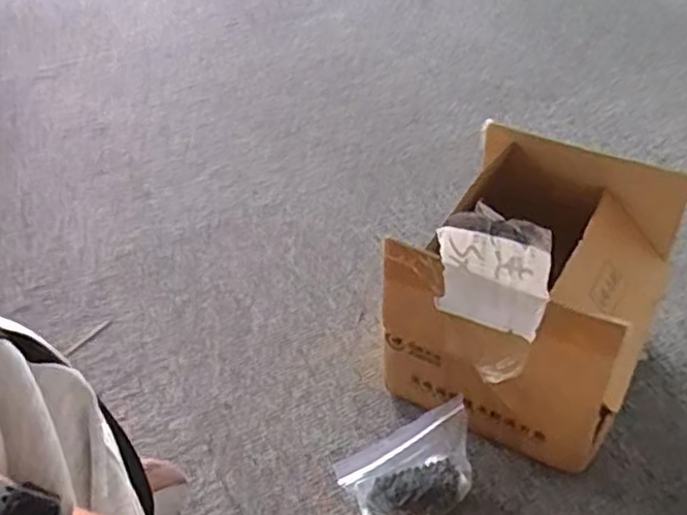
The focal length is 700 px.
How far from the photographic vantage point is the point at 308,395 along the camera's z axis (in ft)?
2.03

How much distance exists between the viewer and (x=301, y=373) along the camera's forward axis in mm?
634

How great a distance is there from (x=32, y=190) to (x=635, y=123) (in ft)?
2.52

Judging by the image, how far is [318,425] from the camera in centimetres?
59.5

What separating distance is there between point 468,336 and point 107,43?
34.63 inches

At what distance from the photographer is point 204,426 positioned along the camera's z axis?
1.960ft

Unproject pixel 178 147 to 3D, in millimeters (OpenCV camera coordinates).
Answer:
(-212, -143, 917)

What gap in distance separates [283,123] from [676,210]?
21.52 inches

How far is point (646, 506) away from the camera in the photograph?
52.7 centimetres

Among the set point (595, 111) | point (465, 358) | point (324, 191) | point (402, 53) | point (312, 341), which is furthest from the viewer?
point (402, 53)

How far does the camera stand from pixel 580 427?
1.622 ft

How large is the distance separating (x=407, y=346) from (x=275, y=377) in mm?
141

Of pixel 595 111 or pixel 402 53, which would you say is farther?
pixel 402 53

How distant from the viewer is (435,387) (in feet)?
1.85

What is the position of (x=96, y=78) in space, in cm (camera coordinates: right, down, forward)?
(-36.8, -26.6, 106.3)

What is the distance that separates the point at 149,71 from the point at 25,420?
0.83 metres

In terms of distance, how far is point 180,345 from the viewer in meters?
0.67

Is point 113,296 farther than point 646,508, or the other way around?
point 113,296

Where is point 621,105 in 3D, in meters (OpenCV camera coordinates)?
(0.381, -0.208, 0.951)

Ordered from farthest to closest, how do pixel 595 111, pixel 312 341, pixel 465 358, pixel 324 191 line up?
pixel 595 111 > pixel 324 191 > pixel 312 341 > pixel 465 358

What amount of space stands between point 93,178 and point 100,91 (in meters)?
0.22

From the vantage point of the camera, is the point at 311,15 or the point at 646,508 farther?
the point at 311,15

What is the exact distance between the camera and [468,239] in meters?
0.46
